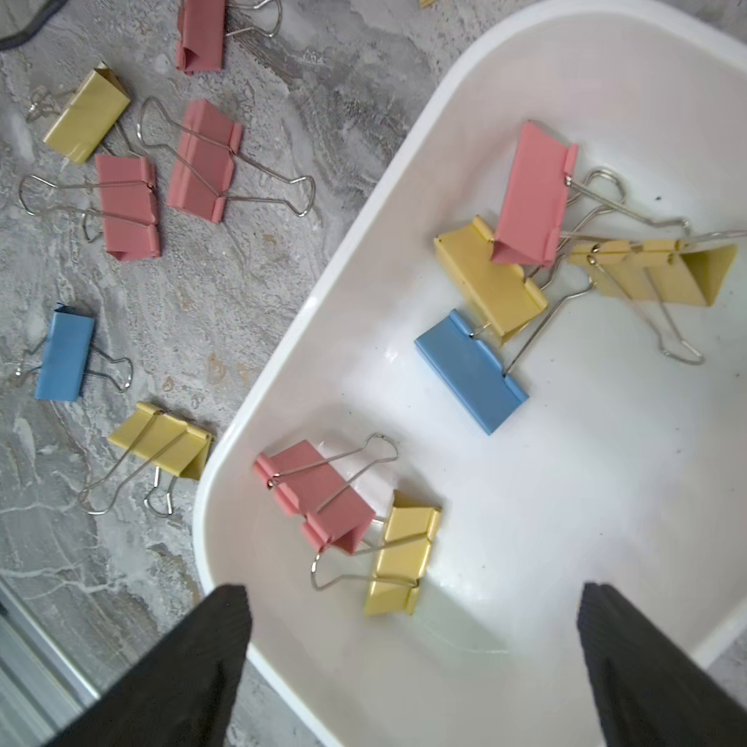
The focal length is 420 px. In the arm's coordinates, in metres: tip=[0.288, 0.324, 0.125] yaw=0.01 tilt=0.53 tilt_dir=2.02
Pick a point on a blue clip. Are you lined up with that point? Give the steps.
Blue clip: pixel (460, 356)
Spot straight below the gripper: (473, 486)
Offset right in the picture ≈ -0.005 m
Offset up in the picture ≈ 0.057 m
Picture right, in the arm's axes = (cos(yaw), sin(yaw)) = (cos(0.01), sin(0.01)) = (1.000, 0.010)
Picture up, in the arm's axes = (-sin(yaw), cos(yaw)) = (-0.010, 1.000)
Move = offset right * picture right + offset up * picture up = -0.005 * (1.000, 0.010) + 0.057 * (-0.010, 1.000) = (-0.006, 0.057) m
Target = tip + move = (0.288, 0.324) + (-0.006, 0.057) = (0.282, 0.381) m
Length of the move = sqrt((-0.006)^2 + 0.057^2) = 0.057 m
Lined up (within 0.02 m)? 0.057 >= 0.02, so no
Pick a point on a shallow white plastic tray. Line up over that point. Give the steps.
Shallow white plastic tray: pixel (671, 480)
Spot straight below the gripper: (473, 486)
Offset right in the picture ≈ 0.084 m
Offset up in the picture ≈ 0.008 m
Picture right, in the arm's axes = (cos(yaw), sin(yaw)) = (cos(0.01), sin(0.01)) = (1.000, 0.010)
Picture up, in the arm's axes = (-sin(yaw), cos(yaw)) = (-0.010, 1.000)
Move = offset right * picture right + offset up * picture up = 0.084 * (1.000, 0.010) + 0.008 * (-0.010, 1.000) = (0.084, 0.009) m
Target = tip + move = (0.288, 0.324) + (0.084, 0.009) = (0.372, 0.333) m
Length of the move = sqrt(0.084^2 + 0.009^2) = 0.084 m
Already lined up (within 0.02 m)? 0.084 >= 0.02, so no
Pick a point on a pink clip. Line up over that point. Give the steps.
Pink clip: pixel (530, 216)
Spot straight below the gripper: (473, 486)
Offset right in the picture ≈ 0.024 m
Offset up in the picture ≈ 0.108 m
Picture right, in the arm's axes = (cos(yaw), sin(yaw)) = (cos(0.01), sin(0.01)) = (1.000, 0.010)
Picture up, in the arm's axes = (-sin(yaw), cos(yaw)) = (-0.010, 1.000)
Move = offset right * picture right + offset up * picture up = 0.024 * (1.000, 0.010) + 0.108 * (-0.010, 1.000) = (0.023, 0.108) m
Target = tip + move = (0.288, 0.324) + (0.023, 0.108) = (0.311, 0.432) m
Length of the move = sqrt(0.023^2 + 0.108^2) = 0.110 m
Already lined up (within 0.02 m)? 0.110 >= 0.02, so no
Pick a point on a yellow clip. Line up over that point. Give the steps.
Yellow clip: pixel (505, 297)
Spot straight below the gripper: (473, 486)
Offset right in the picture ≈ 0.015 m
Offset up in the picture ≈ 0.080 m
Picture right, in the arm's axes = (cos(yaw), sin(yaw)) = (cos(0.01), sin(0.01)) = (1.000, 0.010)
Picture up, in the arm's axes = (-sin(yaw), cos(yaw)) = (-0.010, 1.000)
Move = offset right * picture right + offset up * picture up = 0.015 * (1.000, 0.010) + 0.080 * (-0.010, 1.000) = (0.014, 0.080) m
Target = tip + move = (0.288, 0.324) + (0.014, 0.080) = (0.302, 0.404) m
Length of the move = sqrt(0.014^2 + 0.080^2) = 0.081 m
Already lined up (within 0.02 m)? 0.081 >= 0.02, so no
